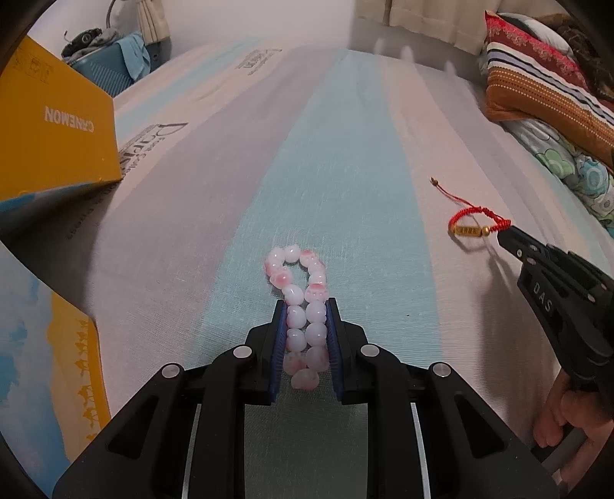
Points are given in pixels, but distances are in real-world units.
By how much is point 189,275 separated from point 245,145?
17.5 cm

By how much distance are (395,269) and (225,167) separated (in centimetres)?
18.7

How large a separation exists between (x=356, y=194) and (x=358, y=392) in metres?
0.172

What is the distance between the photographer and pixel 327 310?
11.3cm

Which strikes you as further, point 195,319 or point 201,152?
point 201,152

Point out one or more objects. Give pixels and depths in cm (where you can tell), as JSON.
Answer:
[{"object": "bead bracelet", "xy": [301, 307]}, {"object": "yellow box", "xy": [54, 134]}, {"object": "bed", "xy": [345, 161], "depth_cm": 23.4}]

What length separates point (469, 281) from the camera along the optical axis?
0.496ft

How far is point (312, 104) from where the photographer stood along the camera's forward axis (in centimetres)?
34.0

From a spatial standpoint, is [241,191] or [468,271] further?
[241,191]

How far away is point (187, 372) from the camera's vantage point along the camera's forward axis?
0.066 m

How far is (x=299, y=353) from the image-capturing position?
0.356ft

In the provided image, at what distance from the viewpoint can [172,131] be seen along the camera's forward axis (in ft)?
0.948

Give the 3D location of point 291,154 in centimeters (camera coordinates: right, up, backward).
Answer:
(-1.5, 10.6, -23.9)

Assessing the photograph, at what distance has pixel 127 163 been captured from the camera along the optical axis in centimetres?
24.1

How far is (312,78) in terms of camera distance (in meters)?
0.442

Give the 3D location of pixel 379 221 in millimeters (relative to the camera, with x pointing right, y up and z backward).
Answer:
(60, 25, -184)

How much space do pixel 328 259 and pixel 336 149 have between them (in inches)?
5.99
